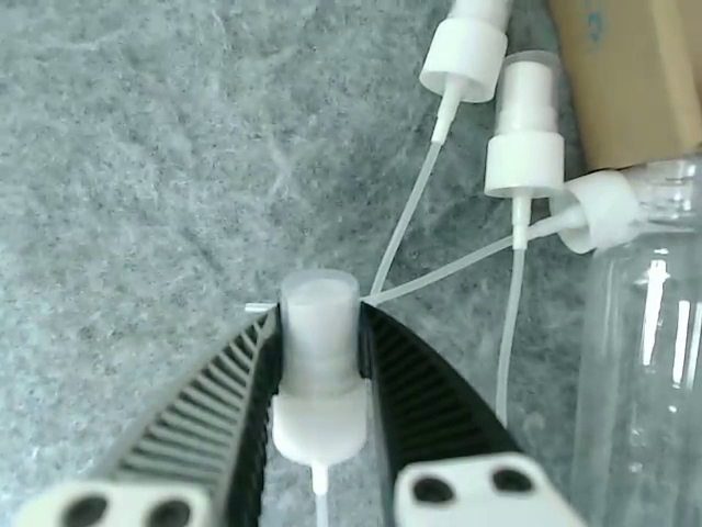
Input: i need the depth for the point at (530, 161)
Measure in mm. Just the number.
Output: 144
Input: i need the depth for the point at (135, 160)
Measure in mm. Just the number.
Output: 165
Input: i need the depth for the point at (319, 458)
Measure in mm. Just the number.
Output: 127
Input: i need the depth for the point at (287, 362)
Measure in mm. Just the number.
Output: 124
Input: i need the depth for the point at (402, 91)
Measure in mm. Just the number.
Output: 163
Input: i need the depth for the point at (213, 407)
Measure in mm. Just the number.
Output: 93
